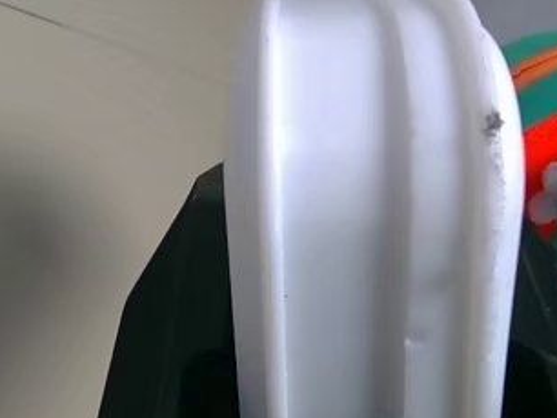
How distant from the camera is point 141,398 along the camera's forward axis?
0.253 feet

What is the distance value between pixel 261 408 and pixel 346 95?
0.112 feet

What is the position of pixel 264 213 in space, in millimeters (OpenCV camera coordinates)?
(-1, 0, 75)

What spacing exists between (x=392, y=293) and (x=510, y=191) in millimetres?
16

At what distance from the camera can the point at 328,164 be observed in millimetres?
75

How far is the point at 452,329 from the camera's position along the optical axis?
76mm

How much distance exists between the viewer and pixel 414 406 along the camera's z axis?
78 millimetres

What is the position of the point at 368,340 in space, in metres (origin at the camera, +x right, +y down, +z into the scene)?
(0.010, 0.014, 0.078)

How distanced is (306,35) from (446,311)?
3.3cm

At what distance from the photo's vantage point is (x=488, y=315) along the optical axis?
75 millimetres

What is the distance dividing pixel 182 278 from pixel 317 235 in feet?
0.073

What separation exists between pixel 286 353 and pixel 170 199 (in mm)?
377

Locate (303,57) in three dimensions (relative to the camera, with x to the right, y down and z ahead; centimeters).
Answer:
(0.3, -1.6, 7.6)

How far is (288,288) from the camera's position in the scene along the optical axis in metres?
0.077

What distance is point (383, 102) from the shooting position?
7.5 cm

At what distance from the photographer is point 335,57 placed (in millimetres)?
76

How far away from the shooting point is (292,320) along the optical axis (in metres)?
0.078

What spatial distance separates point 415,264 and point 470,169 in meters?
0.011
